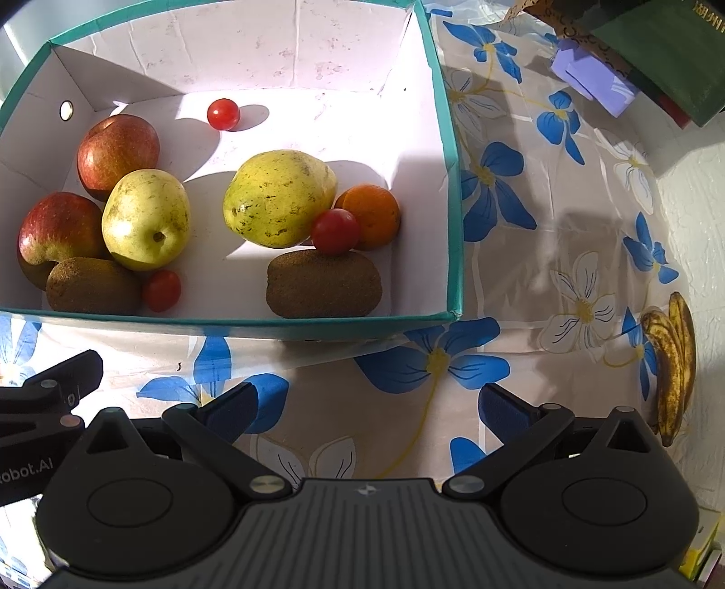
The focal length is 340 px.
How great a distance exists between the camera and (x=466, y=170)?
0.800 ft

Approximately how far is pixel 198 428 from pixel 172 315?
14.9 centimetres

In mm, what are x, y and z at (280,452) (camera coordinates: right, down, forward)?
(-55, 94, 196)

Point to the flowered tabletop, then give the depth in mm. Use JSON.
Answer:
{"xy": [521, 254], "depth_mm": 245}

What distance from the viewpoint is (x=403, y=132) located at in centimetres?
20.0

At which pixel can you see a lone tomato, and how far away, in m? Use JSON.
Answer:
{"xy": [223, 114], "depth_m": 0.202}

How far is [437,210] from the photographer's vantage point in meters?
0.14

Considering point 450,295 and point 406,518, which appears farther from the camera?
point 450,295

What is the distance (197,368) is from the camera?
0.637 feet

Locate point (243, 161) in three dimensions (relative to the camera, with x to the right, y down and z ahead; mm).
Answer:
(-90, -105, 219)

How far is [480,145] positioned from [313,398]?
0.24 meters

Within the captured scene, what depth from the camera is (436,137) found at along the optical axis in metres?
0.14

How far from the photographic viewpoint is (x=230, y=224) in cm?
16.9

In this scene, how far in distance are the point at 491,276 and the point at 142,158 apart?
0.856 feet

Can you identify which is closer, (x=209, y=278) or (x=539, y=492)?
(x=539, y=492)

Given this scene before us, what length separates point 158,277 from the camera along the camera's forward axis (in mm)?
178

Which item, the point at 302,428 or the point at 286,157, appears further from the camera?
the point at 302,428

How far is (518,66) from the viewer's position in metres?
0.29

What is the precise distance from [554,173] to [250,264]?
0.28 m
